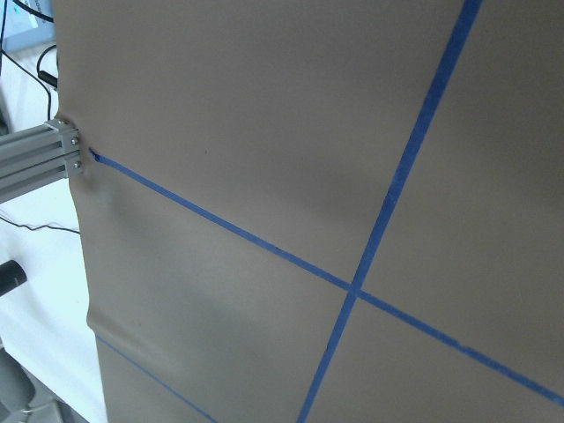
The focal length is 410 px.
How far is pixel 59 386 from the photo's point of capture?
1337mm

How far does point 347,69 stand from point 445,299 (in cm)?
20.4

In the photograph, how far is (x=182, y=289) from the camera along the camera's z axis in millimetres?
533

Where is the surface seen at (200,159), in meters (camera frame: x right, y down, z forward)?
(-0.084, -0.052, 0.415)

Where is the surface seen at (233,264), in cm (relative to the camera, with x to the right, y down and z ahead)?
(-5.7, 6.2, 46.2)

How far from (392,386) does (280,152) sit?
265mm

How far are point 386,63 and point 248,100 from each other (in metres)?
0.124

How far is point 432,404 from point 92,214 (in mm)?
480

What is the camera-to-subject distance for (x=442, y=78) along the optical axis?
27.1 centimetres

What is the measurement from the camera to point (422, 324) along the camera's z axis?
0.366 metres

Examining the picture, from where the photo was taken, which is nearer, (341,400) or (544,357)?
(544,357)

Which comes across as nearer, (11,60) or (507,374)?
(507,374)

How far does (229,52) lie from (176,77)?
0.224ft

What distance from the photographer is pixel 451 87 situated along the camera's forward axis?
0.270 m

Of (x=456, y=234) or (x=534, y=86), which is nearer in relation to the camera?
(x=534, y=86)

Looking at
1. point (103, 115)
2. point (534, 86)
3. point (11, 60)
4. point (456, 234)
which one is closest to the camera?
point (534, 86)

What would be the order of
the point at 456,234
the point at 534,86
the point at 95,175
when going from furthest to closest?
the point at 95,175 → the point at 456,234 → the point at 534,86

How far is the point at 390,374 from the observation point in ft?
1.352

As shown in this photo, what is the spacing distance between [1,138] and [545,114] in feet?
1.637

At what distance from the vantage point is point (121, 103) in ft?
1.435

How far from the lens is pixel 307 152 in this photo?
348mm

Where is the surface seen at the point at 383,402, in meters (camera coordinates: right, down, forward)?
(0.108, 0.205, 0.435)

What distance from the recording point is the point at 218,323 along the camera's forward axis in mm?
527
